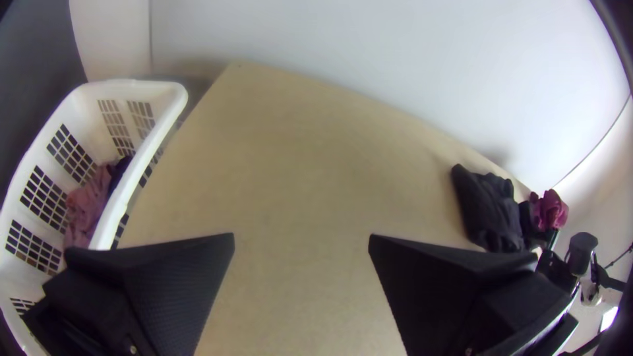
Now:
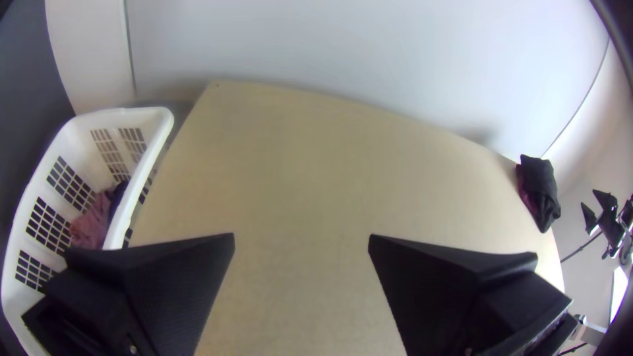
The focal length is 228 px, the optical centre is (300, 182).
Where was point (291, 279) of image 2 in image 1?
[298, 292]
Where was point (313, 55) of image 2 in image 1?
[345, 47]
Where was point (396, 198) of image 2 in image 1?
[417, 214]
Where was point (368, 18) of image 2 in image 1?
[407, 18]
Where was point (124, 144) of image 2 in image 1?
[132, 118]
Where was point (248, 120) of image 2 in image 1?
[270, 108]
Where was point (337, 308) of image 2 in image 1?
[343, 327]
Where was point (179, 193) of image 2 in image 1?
[184, 181]
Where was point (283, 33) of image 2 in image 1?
[316, 21]
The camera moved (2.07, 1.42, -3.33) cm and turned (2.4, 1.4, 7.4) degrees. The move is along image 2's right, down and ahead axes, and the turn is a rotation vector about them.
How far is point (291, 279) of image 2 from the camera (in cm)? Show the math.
In image 1: (298, 292)
Lens distortion: too large to triangulate
Depth by eye: about 26.4 cm
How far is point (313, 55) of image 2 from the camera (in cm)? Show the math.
In image 1: (345, 47)
Lens distortion: too large to triangulate
Depth by eye: about 53.0 cm
